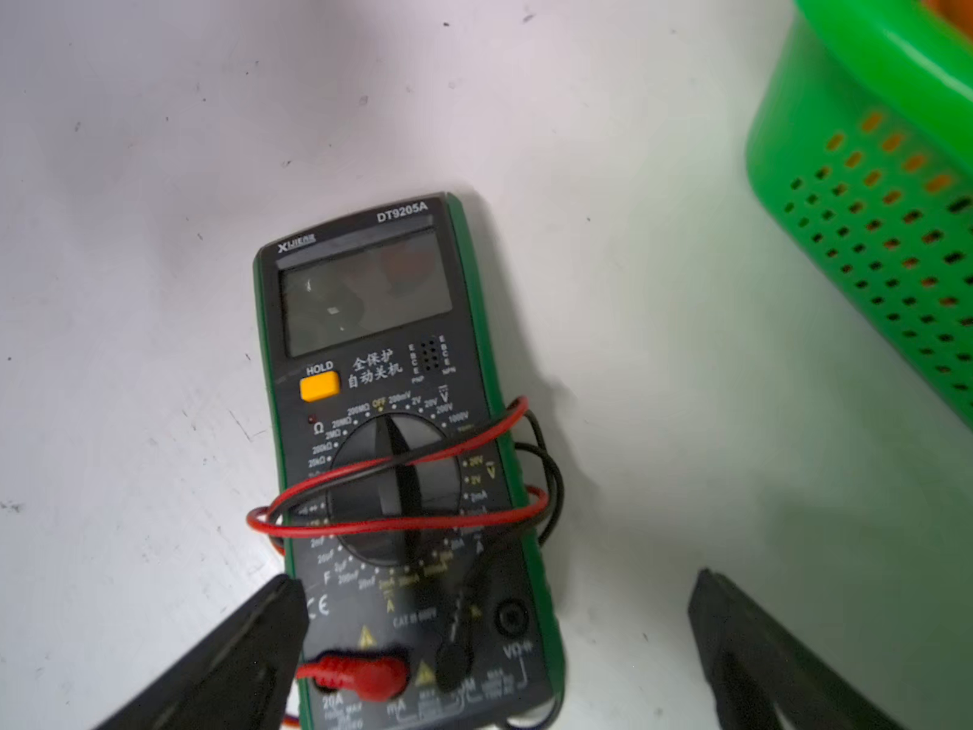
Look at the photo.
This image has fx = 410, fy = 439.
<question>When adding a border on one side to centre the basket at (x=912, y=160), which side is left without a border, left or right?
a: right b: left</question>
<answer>b</answer>
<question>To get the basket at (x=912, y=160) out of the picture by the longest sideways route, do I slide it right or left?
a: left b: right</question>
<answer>a</answer>
